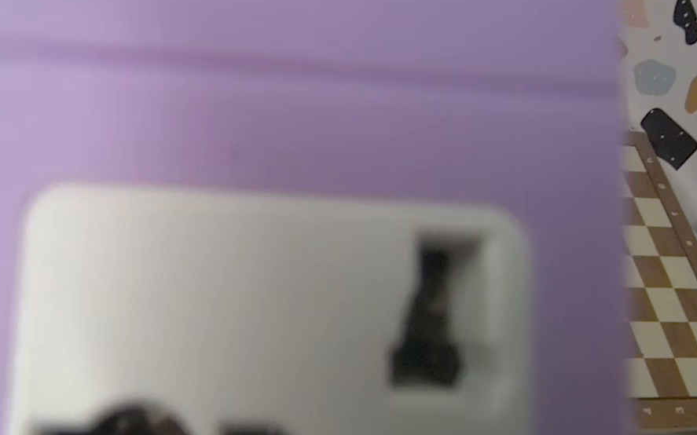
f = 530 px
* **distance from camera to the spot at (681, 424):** 40.6 cm
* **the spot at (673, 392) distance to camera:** 41.6 cm
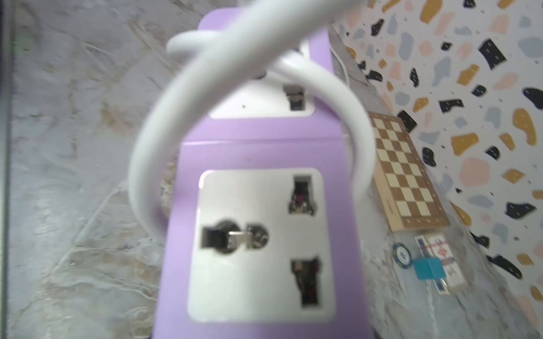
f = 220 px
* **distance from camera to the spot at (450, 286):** 37.7 cm
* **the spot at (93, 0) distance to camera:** 37.7 cm
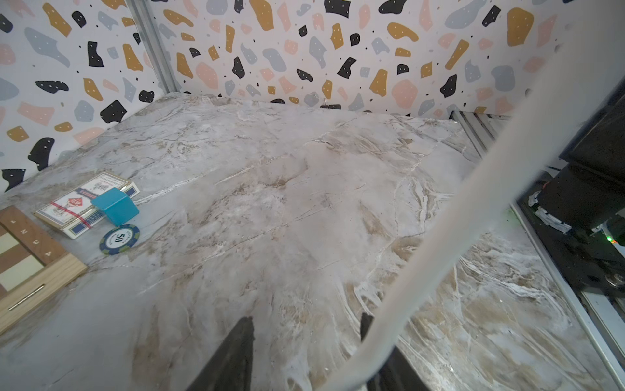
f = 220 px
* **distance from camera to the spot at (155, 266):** 23.5 cm
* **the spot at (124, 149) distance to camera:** 38.2 cm
